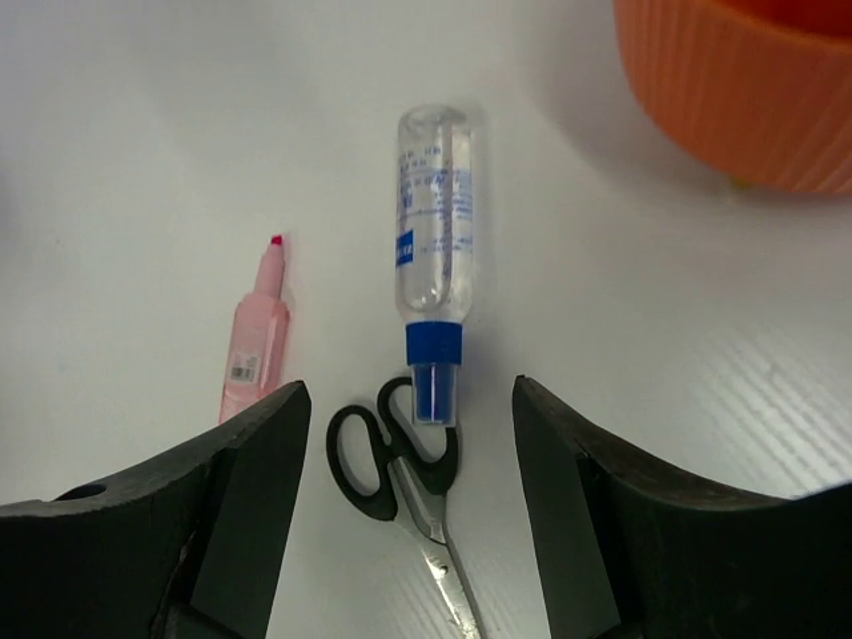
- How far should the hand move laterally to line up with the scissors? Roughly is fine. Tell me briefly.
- From here, 3 mm to the left.
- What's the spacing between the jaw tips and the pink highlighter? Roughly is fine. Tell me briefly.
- I'd put it at 126 mm.
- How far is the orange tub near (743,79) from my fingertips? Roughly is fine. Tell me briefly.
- roughly 121 mm
